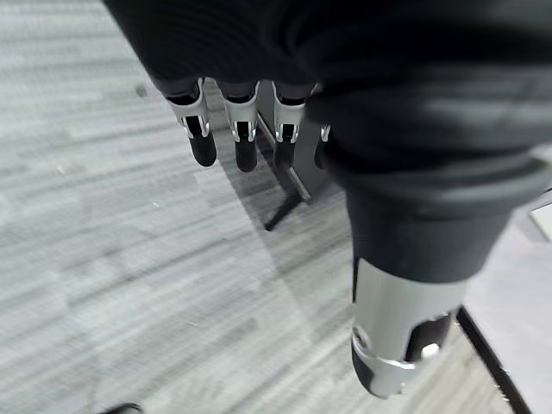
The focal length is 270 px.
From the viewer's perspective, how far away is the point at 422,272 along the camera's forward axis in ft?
0.168

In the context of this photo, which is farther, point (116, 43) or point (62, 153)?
point (116, 43)

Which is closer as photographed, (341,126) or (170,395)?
(341,126)

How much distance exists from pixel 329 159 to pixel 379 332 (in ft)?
0.138

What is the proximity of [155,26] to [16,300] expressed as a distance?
628 mm

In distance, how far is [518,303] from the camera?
67.5cm

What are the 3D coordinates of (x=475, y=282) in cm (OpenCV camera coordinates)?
(52.9, 16.3, 73.9)

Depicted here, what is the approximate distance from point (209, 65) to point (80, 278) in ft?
1.970

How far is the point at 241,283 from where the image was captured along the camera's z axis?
2.103 feet

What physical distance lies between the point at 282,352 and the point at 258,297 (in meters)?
0.132

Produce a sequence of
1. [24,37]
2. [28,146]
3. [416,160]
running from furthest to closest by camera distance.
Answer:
[24,37], [28,146], [416,160]

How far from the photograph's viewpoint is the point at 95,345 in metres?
0.495

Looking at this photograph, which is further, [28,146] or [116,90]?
[116,90]

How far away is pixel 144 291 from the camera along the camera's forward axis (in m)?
0.556

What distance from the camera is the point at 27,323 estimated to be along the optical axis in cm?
46.9

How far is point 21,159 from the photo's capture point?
0.562 m

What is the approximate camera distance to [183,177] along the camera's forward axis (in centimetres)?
68.7

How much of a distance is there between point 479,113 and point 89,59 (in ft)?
3.196

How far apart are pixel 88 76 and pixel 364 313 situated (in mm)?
917

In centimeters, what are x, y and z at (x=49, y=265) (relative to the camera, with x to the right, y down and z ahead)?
(-43.8, 8.0, 51.2)

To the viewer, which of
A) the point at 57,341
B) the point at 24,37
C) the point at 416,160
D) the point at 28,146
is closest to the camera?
the point at 416,160

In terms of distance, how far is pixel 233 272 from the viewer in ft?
2.112

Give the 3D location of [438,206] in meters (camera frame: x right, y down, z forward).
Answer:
(0.025, -0.003, 0.043)
